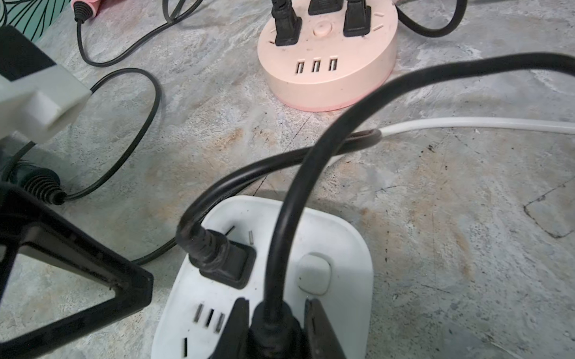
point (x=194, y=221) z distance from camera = 98 millimetres.
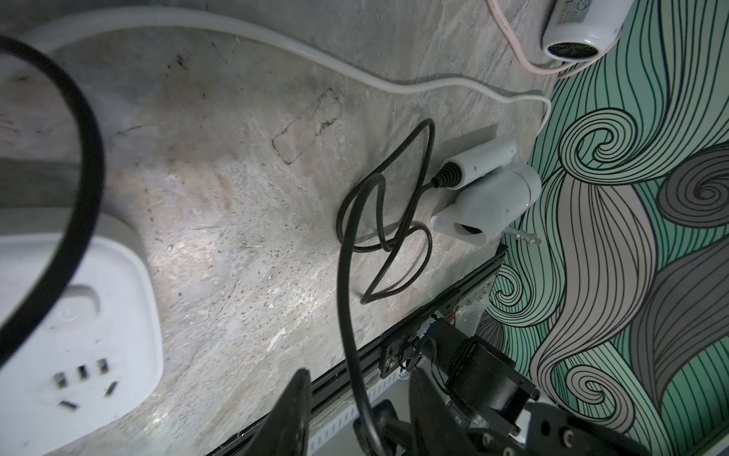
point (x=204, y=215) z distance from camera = 146 millimetres.
